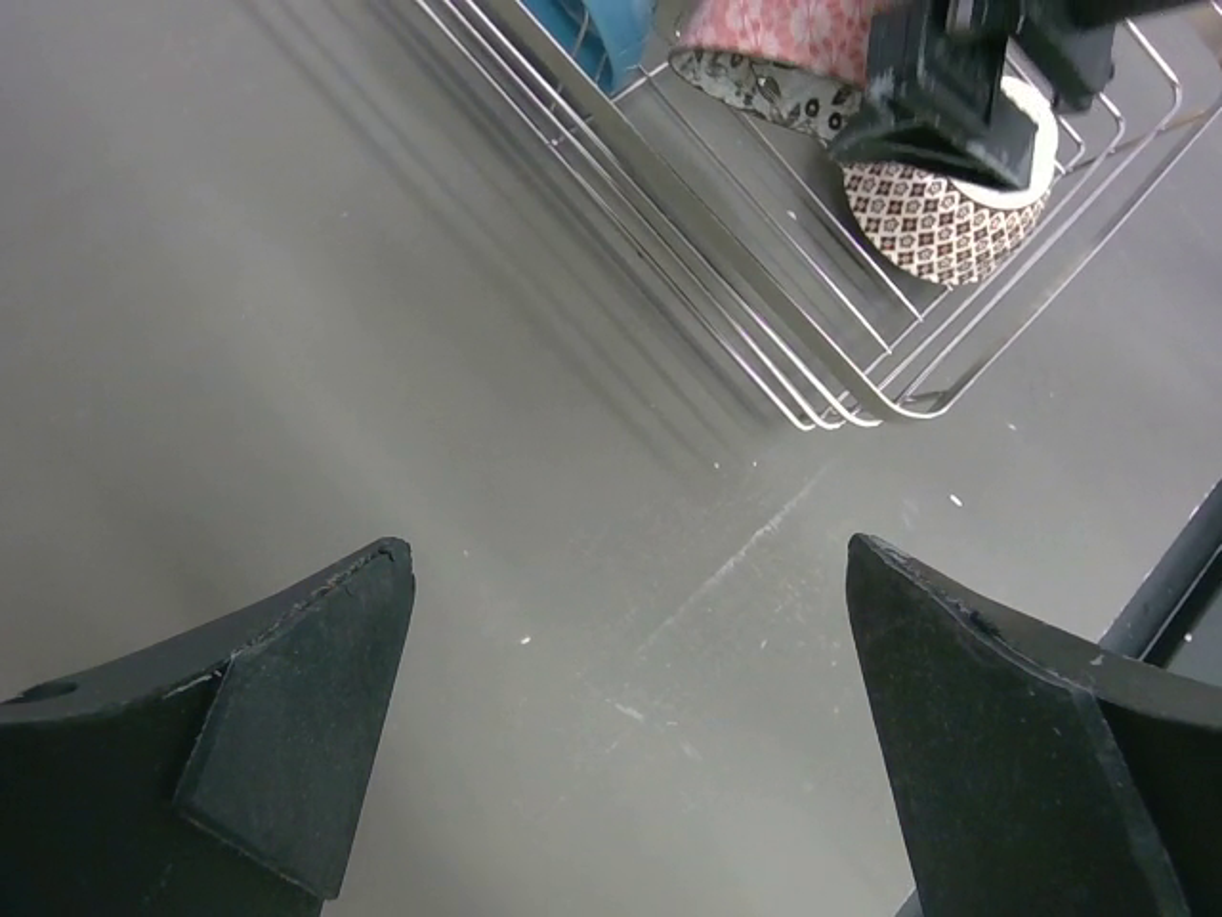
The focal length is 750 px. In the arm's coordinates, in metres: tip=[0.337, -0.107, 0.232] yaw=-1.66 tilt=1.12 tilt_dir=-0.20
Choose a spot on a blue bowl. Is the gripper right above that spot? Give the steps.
Blue bowl: pixel (604, 42)
Where the gripper would land: (535, 604)
Offset right in the image ≈ 0.016 m
Offset up in the image ≈ 0.236 m
Image right, in the arm's axes = (cos(yaw), sin(yaw)) = (cos(-1.66), sin(-1.66)) = (-0.089, -0.996)
Image up, in the arm's axes = (-sin(yaw), cos(yaw)) = (0.996, -0.089)
Move = offset right · image right + offset up · image up = 0.016 · (-0.089, -0.996) + 0.236 · (0.996, -0.089) = (0.234, -0.037) m
New position = tip + move = (0.337, -0.107) + (0.234, -0.037) = (0.571, -0.144) m
Distance to move = √(0.234² + (-0.037)²) = 0.237 m
Lined up (within 0.02 m)? 0.237 ≥ 0.02, so no
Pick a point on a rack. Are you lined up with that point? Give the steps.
Rack: pixel (728, 201)
Where the gripper would land: (535, 604)
Offset right in the image ≈ 0.102 m
Offset up in the image ≈ 0.223 m
Image right, in the arm's axes = (cos(yaw), sin(yaw)) = (cos(-1.66), sin(-1.66)) = (-0.089, -0.996)
Image up, in the arm's axes = (-sin(yaw), cos(yaw)) = (0.996, -0.089)
Move = offset right · image right + offset up · image up = 0.102 · (-0.089, -0.996) + 0.223 · (0.996, -0.089) = (0.213, -0.121) m
New position = tip + move = (0.337, -0.107) + (0.213, -0.121) = (0.550, -0.228) m
Distance to move = √(0.213² + (-0.121)²) = 0.245 m
Lined up (within 0.02 m)? 0.245 ≥ 0.02, so no
